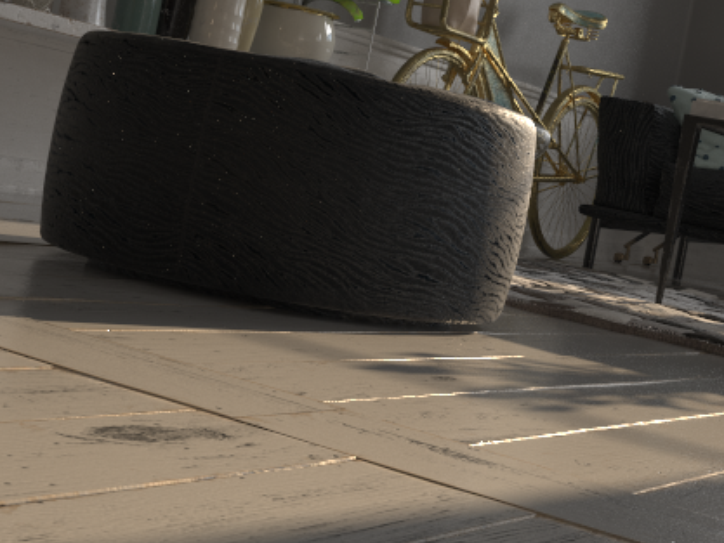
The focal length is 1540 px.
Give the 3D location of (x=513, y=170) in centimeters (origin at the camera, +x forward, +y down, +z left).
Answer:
(223, -15, -22)

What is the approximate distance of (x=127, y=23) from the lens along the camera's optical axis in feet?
11.5

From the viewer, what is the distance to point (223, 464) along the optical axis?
109cm

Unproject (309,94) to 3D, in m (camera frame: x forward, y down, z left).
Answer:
(2.05, -0.24, 0.07)

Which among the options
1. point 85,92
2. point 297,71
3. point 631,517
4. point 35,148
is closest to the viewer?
point 631,517

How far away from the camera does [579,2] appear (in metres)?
5.69

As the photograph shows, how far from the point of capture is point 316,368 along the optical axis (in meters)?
1.63

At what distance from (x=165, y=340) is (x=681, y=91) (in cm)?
365

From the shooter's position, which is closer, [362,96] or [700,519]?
[700,519]

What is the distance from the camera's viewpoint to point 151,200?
209cm

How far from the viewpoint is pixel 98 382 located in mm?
1326

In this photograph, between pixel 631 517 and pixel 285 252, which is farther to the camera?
pixel 285 252

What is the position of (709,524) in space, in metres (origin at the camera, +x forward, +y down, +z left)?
(1.17, 0.19, -0.27)

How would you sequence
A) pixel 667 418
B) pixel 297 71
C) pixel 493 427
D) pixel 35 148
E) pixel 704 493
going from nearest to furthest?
pixel 704 493 → pixel 493 427 → pixel 667 418 → pixel 297 71 → pixel 35 148

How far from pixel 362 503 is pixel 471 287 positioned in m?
1.18

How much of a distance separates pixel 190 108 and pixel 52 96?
1.60m

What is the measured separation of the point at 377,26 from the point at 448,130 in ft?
8.42

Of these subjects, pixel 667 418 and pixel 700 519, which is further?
pixel 667 418

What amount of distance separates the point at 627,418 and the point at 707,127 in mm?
2003

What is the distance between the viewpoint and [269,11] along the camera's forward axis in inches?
153

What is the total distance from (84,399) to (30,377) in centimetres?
8

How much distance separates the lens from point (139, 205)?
82.7 inches

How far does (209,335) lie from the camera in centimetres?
175
